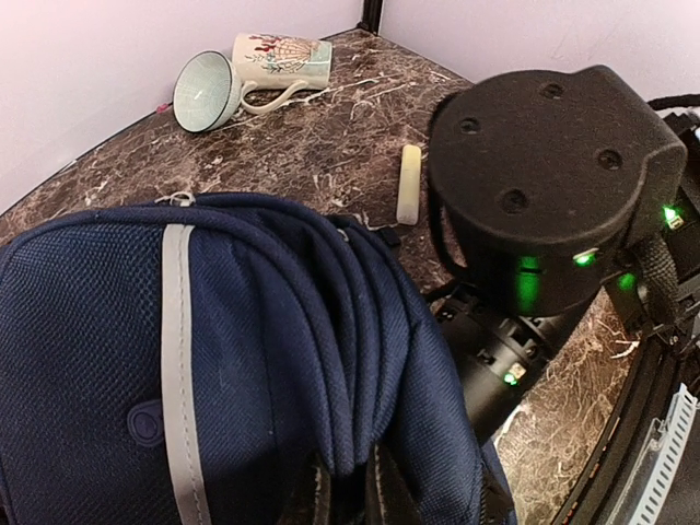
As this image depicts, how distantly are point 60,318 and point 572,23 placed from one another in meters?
0.720

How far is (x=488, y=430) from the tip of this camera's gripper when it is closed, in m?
0.071

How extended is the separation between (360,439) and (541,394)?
1.016 feet

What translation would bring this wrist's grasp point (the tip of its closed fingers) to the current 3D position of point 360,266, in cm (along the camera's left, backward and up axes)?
(-0.3, -0.2, 5.3)

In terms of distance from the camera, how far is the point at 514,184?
0.080m

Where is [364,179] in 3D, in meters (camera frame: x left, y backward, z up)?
(-0.029, -0.437, 0.099)

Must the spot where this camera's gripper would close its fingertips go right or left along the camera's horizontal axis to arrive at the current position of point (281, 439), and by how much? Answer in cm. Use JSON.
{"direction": "left", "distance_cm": 1.8}

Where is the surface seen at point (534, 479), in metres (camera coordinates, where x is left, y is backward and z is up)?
(-0.172, -0.265, -0.192)

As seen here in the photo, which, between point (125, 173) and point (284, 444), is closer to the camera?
point (284, 444)

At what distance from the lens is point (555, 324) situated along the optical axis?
13.1 centimetres

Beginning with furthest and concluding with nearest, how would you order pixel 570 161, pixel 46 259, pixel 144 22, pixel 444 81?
pixel 444 81 → pixel 144 22 → pixel 46 259 → pixel 570 161

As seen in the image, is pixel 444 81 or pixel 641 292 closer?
pixel 641 292

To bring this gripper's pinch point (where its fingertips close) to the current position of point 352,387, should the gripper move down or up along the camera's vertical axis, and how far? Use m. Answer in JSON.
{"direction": "up", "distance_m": 0.026}

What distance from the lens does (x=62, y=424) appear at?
0.090 m

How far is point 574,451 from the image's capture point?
277 millimetres

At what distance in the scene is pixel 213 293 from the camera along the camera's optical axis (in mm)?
102

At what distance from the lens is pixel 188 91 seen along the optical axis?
0.457 metres

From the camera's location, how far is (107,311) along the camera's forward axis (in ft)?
0.333

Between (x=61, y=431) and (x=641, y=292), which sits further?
(x=641, y=292)

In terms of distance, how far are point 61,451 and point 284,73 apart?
0.511 metres

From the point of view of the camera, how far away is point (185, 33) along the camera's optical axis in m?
0.467

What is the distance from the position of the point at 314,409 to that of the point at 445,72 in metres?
0.678

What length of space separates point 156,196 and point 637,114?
1.473 feet

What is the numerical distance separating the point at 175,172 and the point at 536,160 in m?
0.439

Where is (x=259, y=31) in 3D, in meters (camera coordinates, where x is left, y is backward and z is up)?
(0.142, -0.563, 0.410)

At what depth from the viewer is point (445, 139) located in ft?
0.306

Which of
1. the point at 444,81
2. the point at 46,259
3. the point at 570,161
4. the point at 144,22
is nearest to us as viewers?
the point at 570,161
